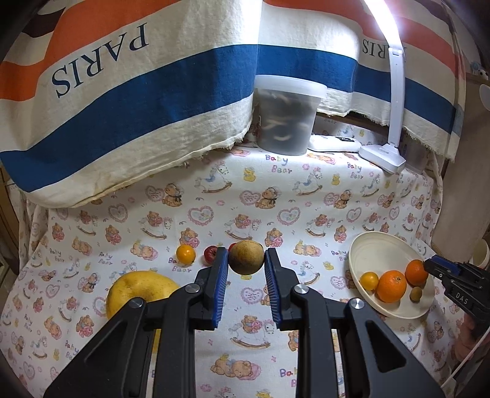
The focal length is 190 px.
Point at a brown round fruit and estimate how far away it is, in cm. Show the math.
Location: (245, 256)
Edges: (246, 240), (246, 275)
Apparent size = 275 − 240 = 35 px
Real size ≈ 2.3 cm
Distance from the camera = focal length × real size ÷ apparent size = 190 × 2.3 ÷ 35 = 12.5 cm
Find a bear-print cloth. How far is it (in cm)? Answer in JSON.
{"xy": [305, 206], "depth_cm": 28.0}
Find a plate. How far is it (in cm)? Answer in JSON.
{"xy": [376, 252], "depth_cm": 28.3}
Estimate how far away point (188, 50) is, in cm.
13.3
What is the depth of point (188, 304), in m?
0.071
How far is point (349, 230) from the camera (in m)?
0.319
